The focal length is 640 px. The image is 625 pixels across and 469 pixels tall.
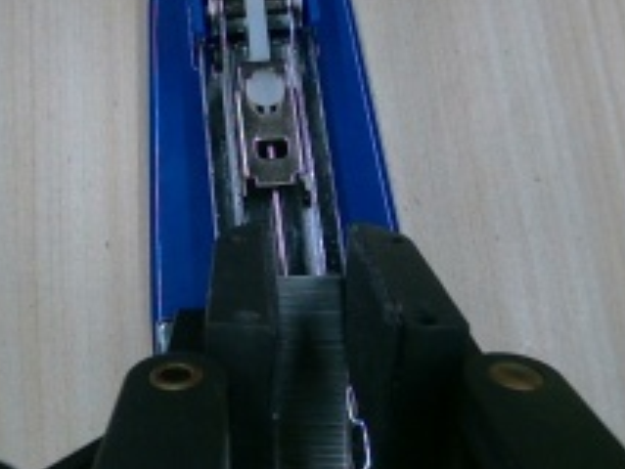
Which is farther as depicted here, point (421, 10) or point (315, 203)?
point (421, 10)

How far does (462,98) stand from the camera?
0.528 ft

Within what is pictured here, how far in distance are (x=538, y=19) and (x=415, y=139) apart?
46 mm

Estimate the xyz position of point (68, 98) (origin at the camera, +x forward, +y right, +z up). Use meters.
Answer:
(0.152, -0.060, 0.034)

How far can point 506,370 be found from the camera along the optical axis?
75mm

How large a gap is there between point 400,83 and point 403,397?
102mm

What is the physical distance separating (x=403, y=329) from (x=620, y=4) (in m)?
0.136

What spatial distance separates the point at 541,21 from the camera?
0.548 feet

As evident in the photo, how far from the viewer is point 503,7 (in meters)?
0.167

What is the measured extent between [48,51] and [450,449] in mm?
134

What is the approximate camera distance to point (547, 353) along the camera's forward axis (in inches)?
5.91

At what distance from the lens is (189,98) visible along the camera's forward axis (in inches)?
5.51

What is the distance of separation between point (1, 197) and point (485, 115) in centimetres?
11.9

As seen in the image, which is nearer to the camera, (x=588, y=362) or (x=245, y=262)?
(x=245, y=262)

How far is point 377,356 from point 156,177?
77mm

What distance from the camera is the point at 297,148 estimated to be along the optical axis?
0.405 ft

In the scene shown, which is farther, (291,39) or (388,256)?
(291,39)

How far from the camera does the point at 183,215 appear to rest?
0.445 ft

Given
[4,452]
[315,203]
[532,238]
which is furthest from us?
[532,238]

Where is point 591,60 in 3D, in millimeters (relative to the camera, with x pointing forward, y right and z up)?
(166, 69, 44)

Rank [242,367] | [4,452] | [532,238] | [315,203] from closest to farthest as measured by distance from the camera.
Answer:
[242,367] < [315,203] < [4,452] < [532,238]

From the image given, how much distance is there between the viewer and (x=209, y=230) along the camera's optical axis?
0.439ft

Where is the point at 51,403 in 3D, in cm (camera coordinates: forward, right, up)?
(13.8, -5.9, -3.8)
